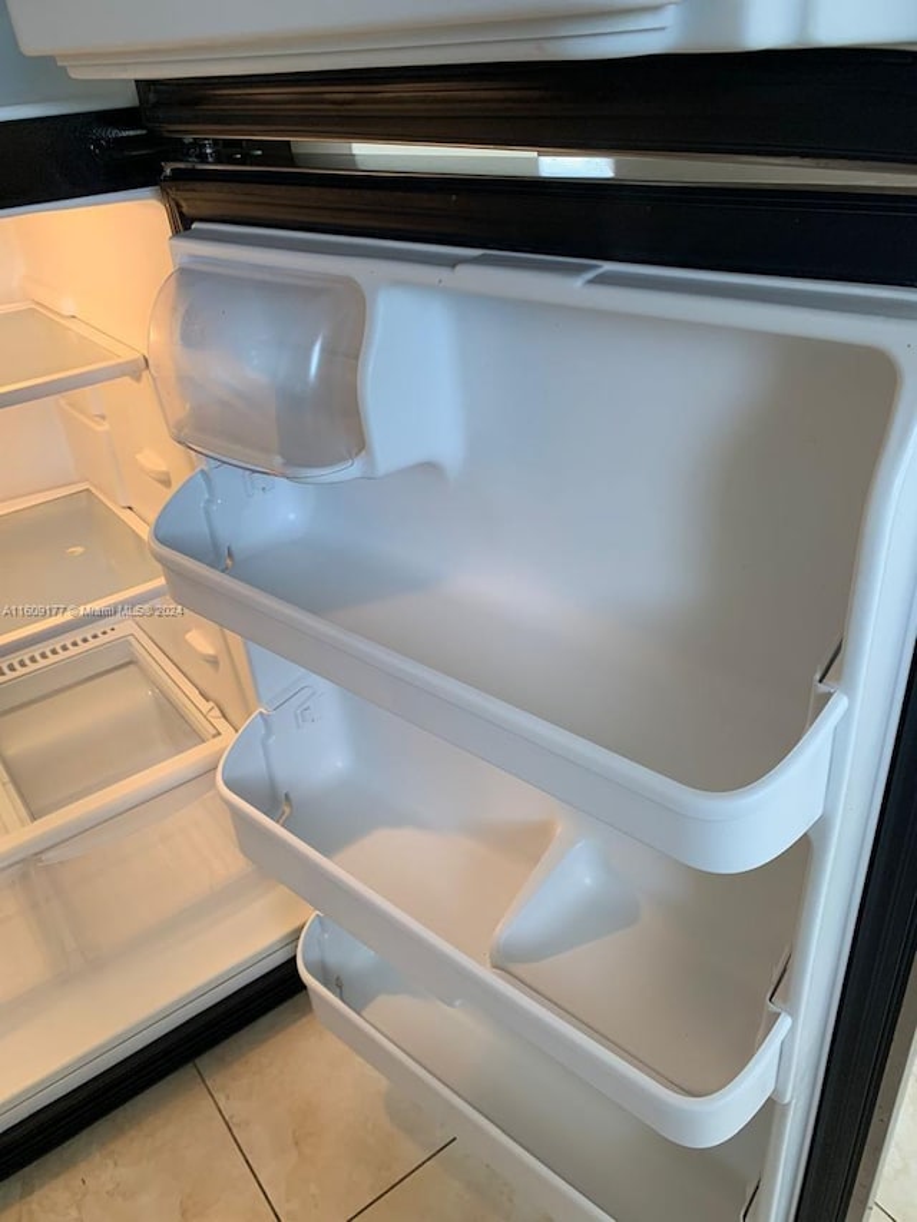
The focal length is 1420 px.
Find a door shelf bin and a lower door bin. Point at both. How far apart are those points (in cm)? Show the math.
Door shelf bin: pixel (517, 741), depth ≈ 95.2 cm
Lower door bin: pixel (527, 908), depth ≈ 117.5 cm
Gap across the image ≈ 16.0 cm
Depth gap = 117.5 - 95.2 = 22.3 cm
Total distance = sqrt(gap across the image^2 + depth gap^2) = sqrt(16.0^2 + 22.3^2) = 27.4 cm
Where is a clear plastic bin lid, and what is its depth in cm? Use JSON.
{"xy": [261, 368], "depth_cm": 116.4}
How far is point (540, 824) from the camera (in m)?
1.297
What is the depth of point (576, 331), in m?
1.026
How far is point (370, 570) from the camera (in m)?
1.249
